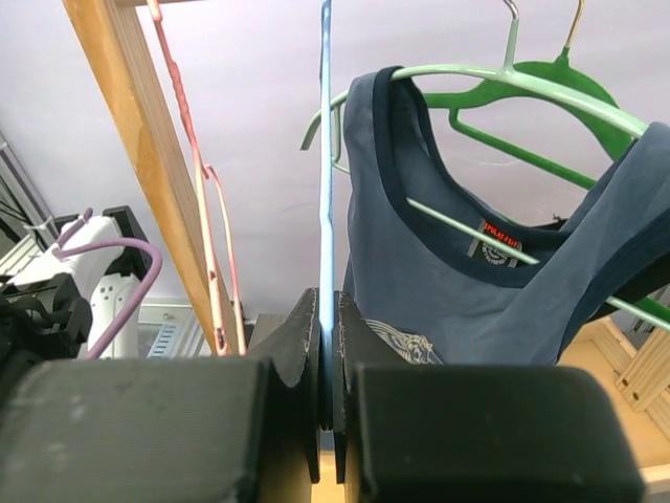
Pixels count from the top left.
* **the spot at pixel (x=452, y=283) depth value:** 33.7 cm.
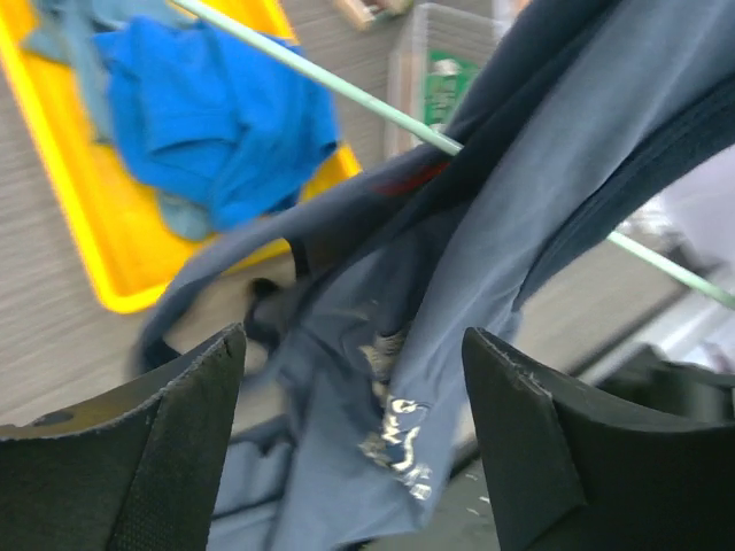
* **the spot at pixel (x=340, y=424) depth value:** 38.6 cm.
